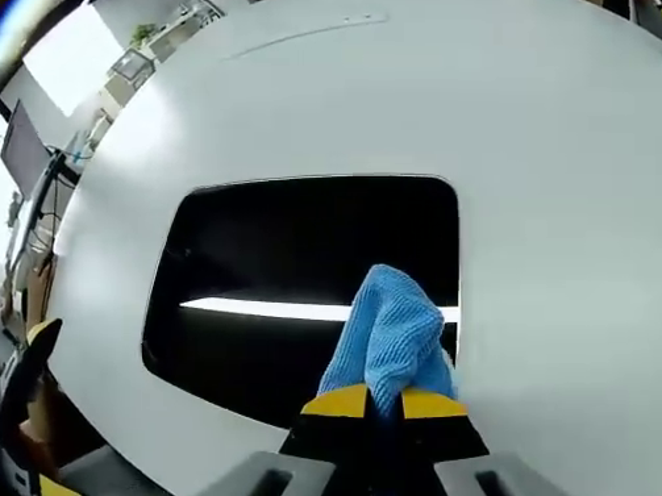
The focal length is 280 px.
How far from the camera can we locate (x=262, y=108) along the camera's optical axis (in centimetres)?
25.2

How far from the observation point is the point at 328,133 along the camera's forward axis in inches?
8.21

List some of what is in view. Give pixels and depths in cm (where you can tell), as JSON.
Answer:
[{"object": "mirror", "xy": [287, 288]}, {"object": "blue cleaning cloth", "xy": [384, 342], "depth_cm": 9.2}]

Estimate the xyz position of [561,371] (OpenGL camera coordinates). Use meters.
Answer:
(0.123, -0.067, -0.100)

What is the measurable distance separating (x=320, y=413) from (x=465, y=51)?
1.130 ft

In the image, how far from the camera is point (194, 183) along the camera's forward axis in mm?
233

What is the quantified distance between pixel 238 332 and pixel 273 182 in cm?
10.8

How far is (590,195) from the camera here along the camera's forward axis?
0.13 m

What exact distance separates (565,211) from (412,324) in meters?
0.14

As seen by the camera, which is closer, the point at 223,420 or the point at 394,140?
the point at 223,420

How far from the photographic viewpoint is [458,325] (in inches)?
5.02

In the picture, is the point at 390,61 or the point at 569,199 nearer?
the point at 569,199

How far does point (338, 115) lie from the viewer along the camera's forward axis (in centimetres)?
21.5

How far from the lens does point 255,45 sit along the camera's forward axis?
356mm

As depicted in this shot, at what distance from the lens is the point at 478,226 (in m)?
0.15

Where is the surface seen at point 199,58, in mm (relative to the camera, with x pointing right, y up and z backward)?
(-288, 393, -429)

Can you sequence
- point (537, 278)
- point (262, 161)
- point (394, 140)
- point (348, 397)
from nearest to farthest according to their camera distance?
point (348, 397), point (537, 278), point (394, 140), point (262, 161)

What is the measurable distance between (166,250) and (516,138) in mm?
294
